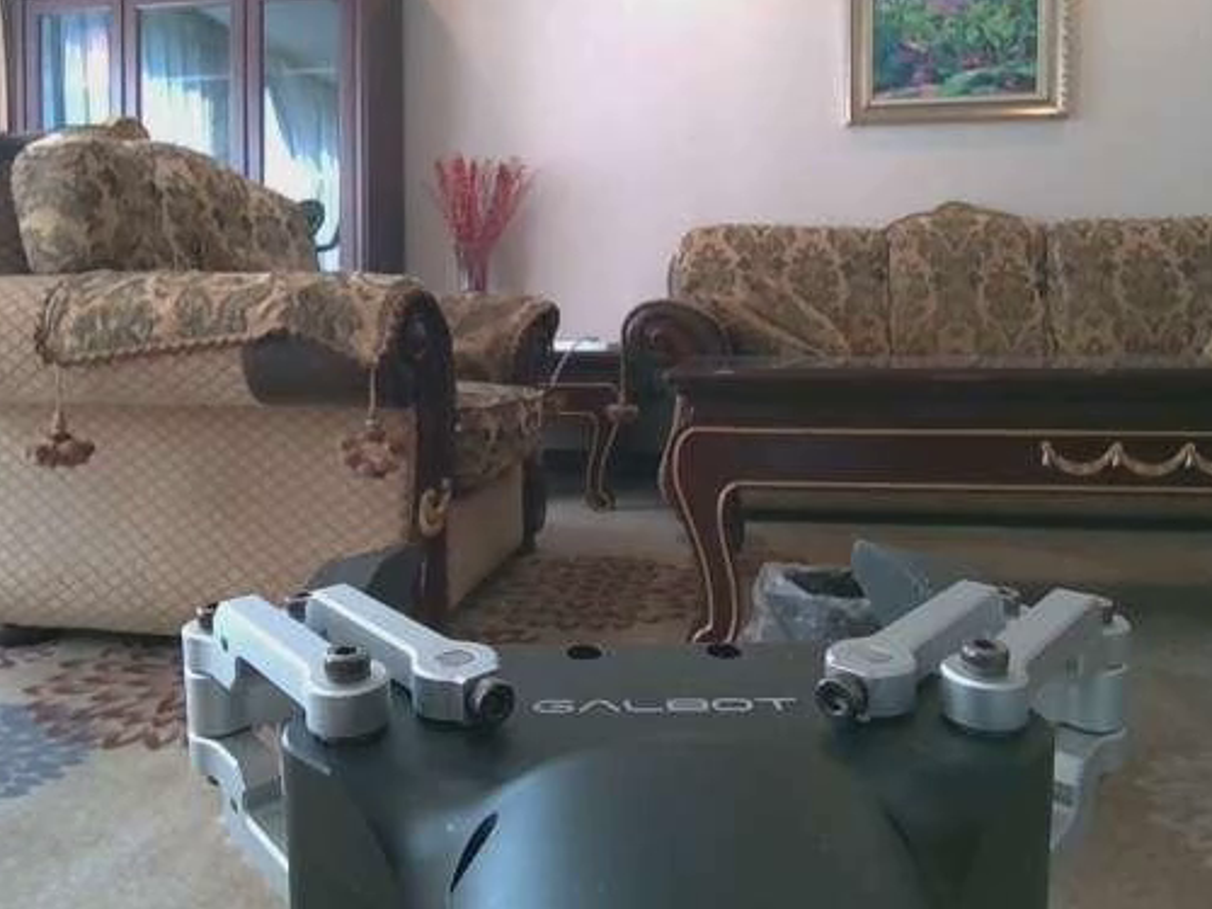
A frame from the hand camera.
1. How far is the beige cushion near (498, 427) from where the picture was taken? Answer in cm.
186.7 cm.
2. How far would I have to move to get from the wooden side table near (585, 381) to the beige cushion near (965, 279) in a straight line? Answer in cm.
139.5 cm.
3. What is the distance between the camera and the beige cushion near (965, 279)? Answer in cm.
329.9 cm.
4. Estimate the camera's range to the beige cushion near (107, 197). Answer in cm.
171.5 cm.
